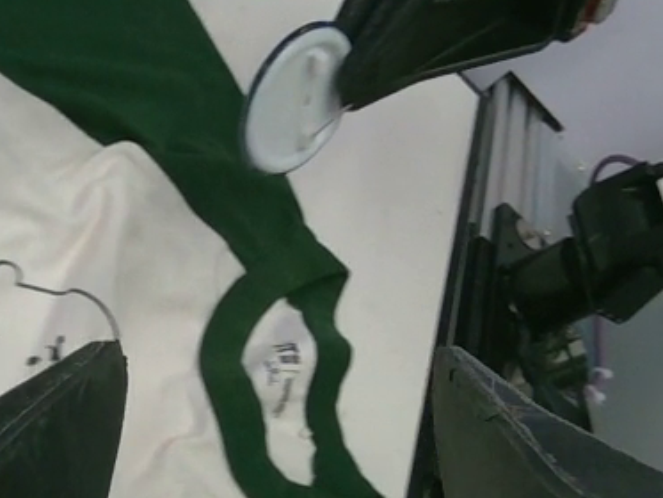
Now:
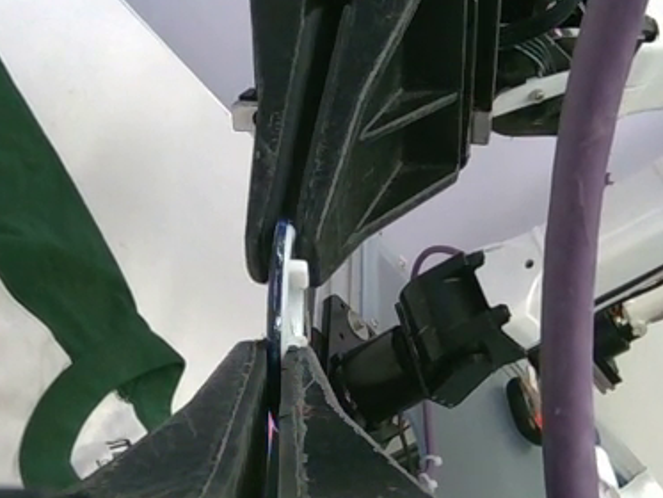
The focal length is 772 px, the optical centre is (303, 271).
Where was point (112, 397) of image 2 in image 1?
[281, 304]
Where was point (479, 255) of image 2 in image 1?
out of view
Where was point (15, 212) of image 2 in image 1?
[193, 131]
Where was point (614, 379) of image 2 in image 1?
out of view
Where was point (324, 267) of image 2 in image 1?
moved
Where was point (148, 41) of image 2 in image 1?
out of view
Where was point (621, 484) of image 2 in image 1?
out of view
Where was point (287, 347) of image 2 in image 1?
moved
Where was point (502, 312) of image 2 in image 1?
out of view
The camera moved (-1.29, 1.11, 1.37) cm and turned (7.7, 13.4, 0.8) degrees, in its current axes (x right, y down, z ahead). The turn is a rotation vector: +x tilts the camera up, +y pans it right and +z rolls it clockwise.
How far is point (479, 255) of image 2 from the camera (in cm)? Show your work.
Same point in image 1: out of view, so can't triangulate
Depth by eye ≈ 54.9 cm
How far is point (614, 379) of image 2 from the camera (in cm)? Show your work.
Same point in image 1: out of view, so can't triangulate
Depth by eye ≈ 159.0 cm
